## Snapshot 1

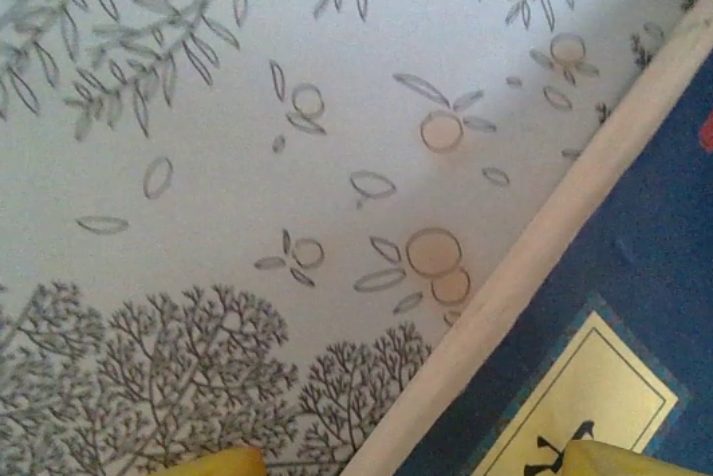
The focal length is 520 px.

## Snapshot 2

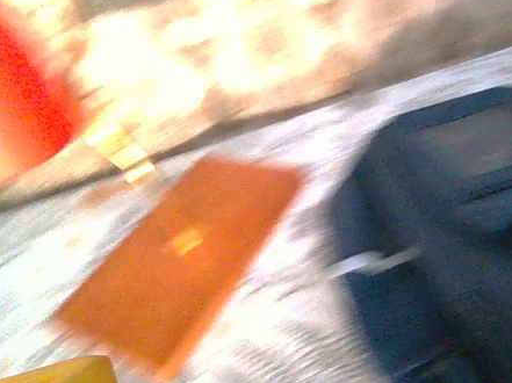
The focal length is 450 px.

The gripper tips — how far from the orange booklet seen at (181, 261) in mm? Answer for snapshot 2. About 293 mm.
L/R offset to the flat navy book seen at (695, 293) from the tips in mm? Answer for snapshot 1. Right: 58 mm.
